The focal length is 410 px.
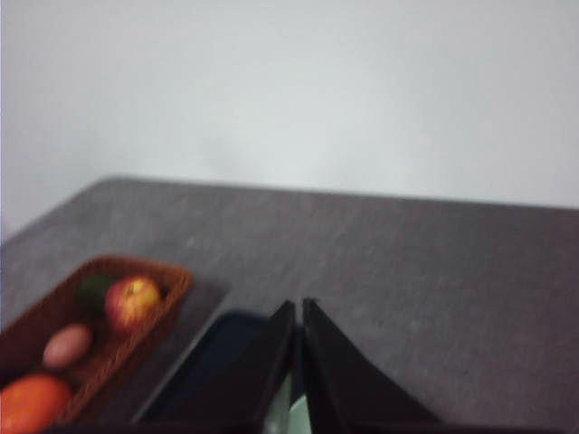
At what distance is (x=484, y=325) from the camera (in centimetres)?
47.4

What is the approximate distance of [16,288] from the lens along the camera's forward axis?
696mm

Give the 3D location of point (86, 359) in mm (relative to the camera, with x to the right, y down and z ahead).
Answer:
(-268, 182, 522)

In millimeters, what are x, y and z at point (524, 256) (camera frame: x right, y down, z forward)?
(305, 54, 553)

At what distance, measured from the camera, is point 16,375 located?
1.668 ft

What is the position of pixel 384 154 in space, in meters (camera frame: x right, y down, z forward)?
(0.147, -0.104, 0.688)

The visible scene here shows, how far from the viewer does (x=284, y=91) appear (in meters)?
0.701

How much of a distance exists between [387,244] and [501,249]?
0.155 metres

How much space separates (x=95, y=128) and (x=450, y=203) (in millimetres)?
799

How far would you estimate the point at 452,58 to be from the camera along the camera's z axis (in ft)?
1.825

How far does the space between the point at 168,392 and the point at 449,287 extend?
364 mm

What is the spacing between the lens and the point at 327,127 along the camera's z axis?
0.704m

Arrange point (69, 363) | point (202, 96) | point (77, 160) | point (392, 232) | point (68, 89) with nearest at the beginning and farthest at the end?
point (69, 363) → point (392, 232) → point (202, 96) → point (68, 89) → point (77, 160)

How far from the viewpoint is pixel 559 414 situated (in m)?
0.376

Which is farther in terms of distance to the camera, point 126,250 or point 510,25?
point 126,250

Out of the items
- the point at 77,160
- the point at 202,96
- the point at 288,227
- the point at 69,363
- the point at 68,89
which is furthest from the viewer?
the point at 77,160

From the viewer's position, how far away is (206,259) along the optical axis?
2.206 feet

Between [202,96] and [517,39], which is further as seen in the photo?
[202,96]

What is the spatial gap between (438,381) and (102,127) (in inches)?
34.49

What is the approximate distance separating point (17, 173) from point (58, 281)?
72.1 cm

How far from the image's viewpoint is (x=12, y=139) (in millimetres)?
1138

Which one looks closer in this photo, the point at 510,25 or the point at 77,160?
the point at 510,25

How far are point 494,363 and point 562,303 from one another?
12.4 centimetres
